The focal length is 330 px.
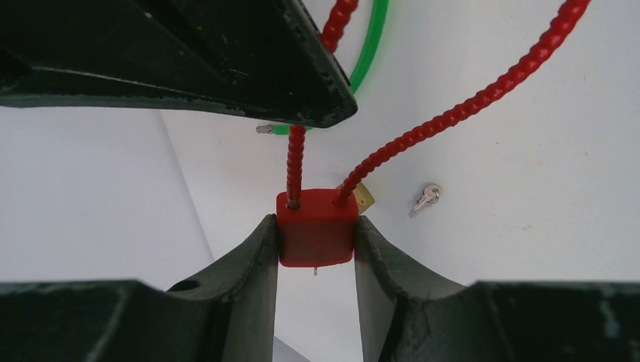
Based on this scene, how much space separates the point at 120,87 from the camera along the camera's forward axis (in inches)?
2.98

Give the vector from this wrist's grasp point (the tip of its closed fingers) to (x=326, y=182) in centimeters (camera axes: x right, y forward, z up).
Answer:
(0.7, 23.2, 1.7)

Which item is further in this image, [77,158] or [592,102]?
[77,158]

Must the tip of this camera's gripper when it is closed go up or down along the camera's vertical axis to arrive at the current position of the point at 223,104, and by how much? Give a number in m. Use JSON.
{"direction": "up", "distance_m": 0.038}

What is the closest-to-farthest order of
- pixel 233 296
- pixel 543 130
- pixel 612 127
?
pixel 233 296, pixel 612 127, pixel 543 130

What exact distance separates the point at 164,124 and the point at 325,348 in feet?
1.66

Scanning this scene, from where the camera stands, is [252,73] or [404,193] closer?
[252,73]

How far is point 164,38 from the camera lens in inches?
2.78

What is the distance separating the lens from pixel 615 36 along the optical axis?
0.580 ft

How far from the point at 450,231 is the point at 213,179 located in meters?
0.41

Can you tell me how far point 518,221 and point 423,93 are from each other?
12.6 cm

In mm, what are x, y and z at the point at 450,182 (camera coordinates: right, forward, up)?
(111, 279, 0)

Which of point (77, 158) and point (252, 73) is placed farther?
point (77, 158)

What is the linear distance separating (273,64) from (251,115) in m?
0.02

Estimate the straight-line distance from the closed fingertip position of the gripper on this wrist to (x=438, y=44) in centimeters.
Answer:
17.1

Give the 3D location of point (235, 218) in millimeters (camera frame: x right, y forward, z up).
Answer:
(-155, 579, -65)

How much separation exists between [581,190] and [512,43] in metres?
0.11

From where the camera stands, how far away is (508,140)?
234mm

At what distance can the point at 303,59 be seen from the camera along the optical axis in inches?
3.17

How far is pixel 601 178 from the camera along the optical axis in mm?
208

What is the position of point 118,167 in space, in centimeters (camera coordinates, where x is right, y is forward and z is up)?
(-35.7, 56.7, 2.5)

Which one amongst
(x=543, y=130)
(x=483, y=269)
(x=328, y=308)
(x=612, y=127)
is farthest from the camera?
(x=328, y=308)

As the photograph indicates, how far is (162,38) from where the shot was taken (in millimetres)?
71

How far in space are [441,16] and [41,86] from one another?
23.5cm

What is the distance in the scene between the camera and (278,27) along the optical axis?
74 millimetres

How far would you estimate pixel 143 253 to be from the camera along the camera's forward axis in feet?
2.05

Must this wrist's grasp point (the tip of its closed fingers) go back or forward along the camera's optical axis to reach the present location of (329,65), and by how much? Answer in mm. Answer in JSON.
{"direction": "back", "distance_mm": 67}
